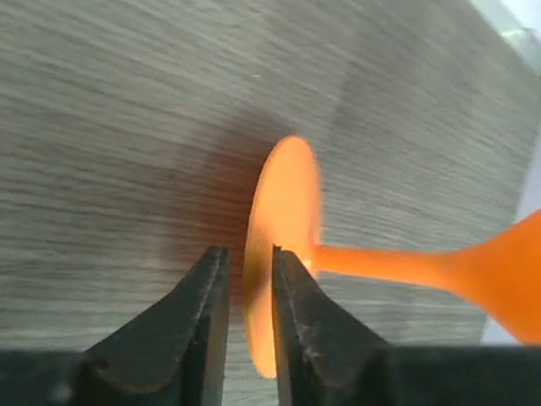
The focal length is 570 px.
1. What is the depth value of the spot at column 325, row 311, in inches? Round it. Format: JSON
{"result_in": 4}
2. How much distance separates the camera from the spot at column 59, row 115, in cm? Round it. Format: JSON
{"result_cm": 13}
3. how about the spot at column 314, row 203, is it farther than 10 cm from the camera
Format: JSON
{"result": true}
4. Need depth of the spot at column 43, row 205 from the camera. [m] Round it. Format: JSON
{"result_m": 0.14}
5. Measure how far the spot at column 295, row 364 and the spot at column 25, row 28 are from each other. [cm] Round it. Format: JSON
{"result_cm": 10}
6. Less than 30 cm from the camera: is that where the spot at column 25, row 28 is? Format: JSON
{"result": true}
